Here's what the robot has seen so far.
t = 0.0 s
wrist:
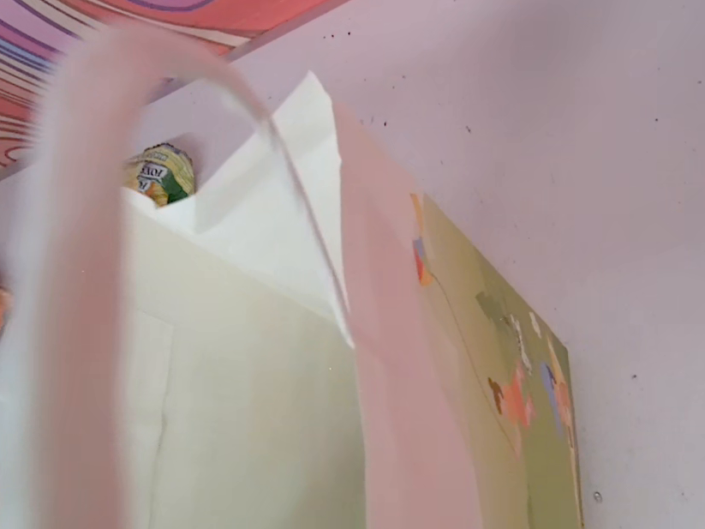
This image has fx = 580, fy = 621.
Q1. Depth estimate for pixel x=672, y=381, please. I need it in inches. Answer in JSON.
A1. {"value_in": 13.2}

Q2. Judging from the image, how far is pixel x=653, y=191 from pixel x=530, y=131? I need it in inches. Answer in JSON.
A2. {"value_in": 3.9}

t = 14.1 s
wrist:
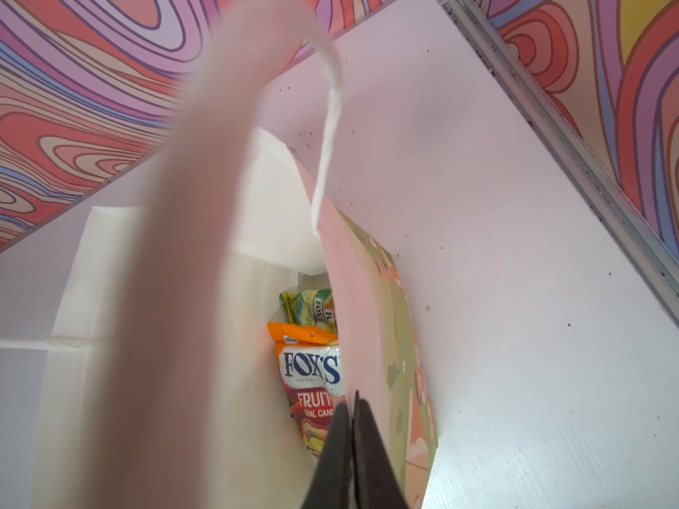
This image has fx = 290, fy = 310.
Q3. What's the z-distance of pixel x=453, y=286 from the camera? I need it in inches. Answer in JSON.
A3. {"value_in": 13.3}

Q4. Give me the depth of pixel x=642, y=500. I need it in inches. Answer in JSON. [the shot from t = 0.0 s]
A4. {"value_in": 12.5}

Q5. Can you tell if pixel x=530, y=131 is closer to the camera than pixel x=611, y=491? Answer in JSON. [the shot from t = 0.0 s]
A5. {"value": false}

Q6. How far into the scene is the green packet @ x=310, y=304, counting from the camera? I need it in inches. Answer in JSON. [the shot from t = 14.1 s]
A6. {"value_in": 12.1}

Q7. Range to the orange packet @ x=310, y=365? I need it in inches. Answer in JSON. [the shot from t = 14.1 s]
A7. {"value_in": 9.4}

